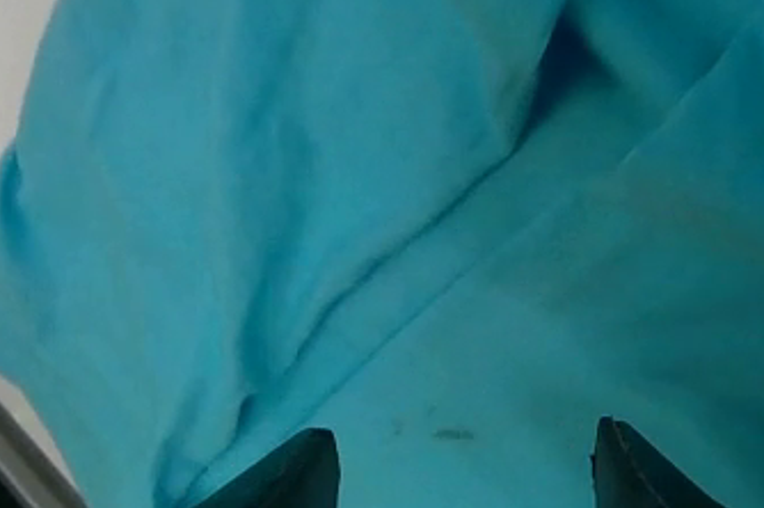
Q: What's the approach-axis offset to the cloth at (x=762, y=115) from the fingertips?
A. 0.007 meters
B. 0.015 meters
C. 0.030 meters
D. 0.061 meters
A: C. 0.030 meters
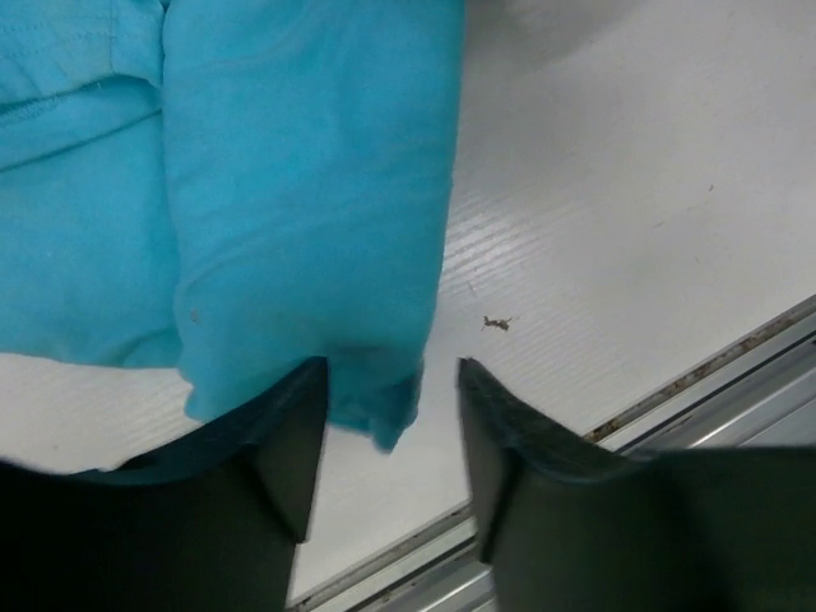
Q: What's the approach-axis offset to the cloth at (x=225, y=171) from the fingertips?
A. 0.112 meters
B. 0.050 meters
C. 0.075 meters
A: B. 0.050 meters
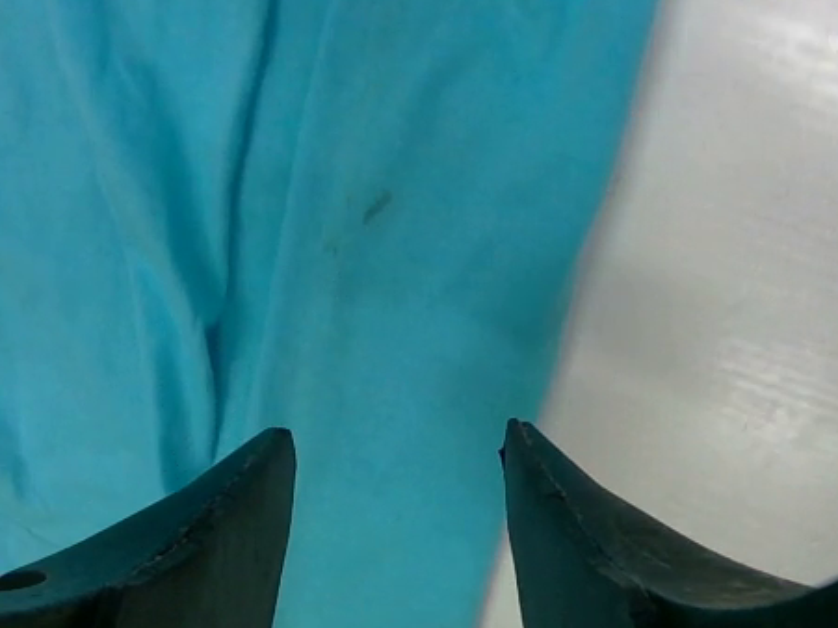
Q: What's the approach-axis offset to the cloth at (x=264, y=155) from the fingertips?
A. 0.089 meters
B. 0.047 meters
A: A. 0.089 meters
